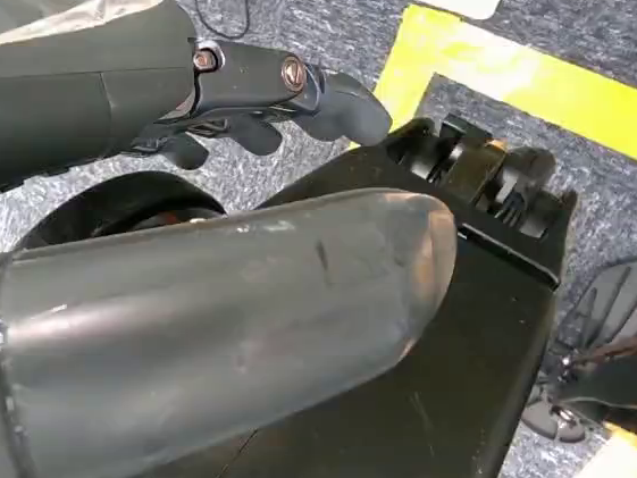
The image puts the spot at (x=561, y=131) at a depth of 582 mm.
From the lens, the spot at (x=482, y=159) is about 204 mm away.
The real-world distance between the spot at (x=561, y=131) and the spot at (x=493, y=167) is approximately 438 mm.
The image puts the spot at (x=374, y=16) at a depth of 636 mm.
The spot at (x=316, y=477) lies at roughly 98 mm from the camera.
